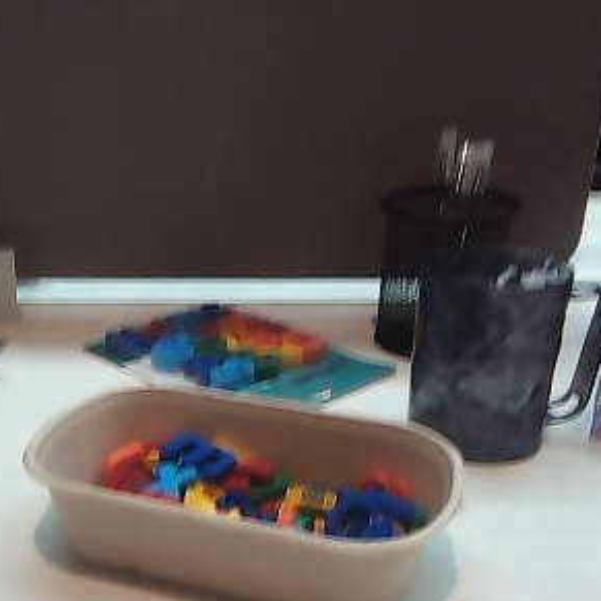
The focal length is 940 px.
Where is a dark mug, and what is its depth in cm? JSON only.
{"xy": [494, 304], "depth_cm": 46.0}
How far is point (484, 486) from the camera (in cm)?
47.9
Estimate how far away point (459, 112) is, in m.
0.660
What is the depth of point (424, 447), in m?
0.417
